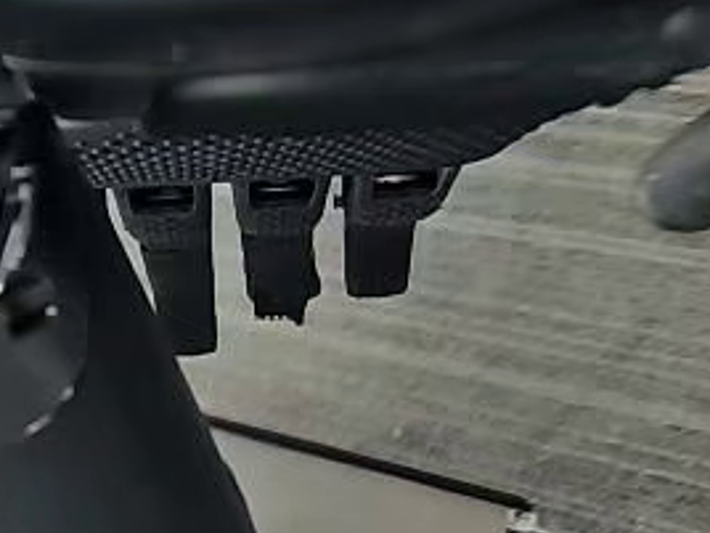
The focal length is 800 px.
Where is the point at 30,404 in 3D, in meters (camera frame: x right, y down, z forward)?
(-0.024, 0.010, 0.057)

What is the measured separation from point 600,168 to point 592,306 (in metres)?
0.099

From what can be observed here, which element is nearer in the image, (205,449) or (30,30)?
(30,30)

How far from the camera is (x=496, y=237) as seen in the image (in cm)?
65.7

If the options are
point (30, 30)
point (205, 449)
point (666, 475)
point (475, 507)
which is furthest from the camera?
point (666, 475)

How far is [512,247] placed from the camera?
2.150 ft

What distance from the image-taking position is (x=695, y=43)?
6.3 centimetres

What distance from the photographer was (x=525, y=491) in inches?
25.52

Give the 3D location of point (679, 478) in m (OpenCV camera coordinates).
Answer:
(0.230, 0.157, 0.631)

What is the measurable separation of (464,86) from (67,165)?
0.031m

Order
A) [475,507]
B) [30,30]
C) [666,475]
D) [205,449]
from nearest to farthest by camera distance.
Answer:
1. [30,30]
2. [205,449]
3. [475,507]
4. [666,475]

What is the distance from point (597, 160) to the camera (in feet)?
2.131

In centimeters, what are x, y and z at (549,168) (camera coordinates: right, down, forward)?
(13.7, -6.8, 65.4)

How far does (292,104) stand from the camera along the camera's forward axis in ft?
0.215

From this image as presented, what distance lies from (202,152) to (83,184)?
0.82 inches

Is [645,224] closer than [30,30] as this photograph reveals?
No

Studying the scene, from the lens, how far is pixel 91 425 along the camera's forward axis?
0.202 feet

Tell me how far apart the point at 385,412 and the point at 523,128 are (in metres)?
0.602

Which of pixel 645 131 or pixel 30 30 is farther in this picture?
pixel 645 131

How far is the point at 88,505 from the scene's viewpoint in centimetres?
6.2

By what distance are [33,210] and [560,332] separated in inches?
24.24

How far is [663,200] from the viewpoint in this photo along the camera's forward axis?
0.632 metres
